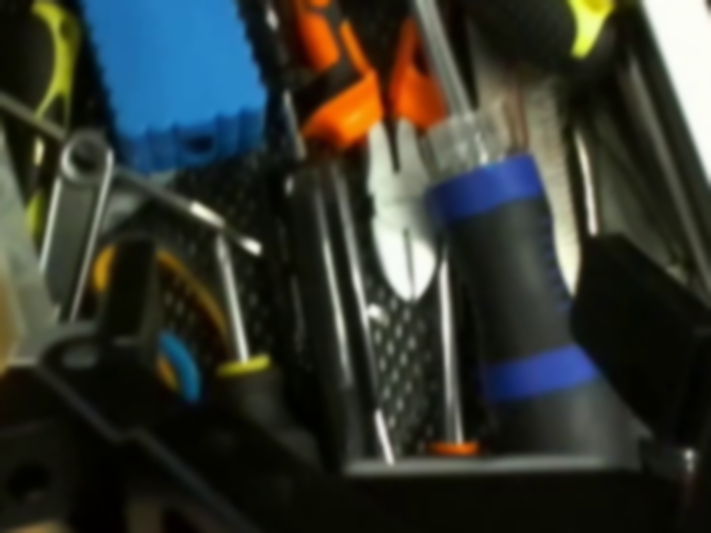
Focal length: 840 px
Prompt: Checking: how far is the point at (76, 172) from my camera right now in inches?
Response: About 9.7 inches

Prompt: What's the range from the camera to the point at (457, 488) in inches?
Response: About 3.6 inches

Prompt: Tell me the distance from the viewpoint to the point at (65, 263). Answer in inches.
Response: About 9.6 inches

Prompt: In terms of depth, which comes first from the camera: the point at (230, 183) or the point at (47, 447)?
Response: The point at (47, 447)

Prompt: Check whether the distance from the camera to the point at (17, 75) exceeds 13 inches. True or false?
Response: False

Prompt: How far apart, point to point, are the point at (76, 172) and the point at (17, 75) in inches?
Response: About 1.4 inches

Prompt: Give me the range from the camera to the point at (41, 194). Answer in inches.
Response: About 9.6 inches

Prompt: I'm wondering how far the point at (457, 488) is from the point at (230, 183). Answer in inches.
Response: About 8.0 inches

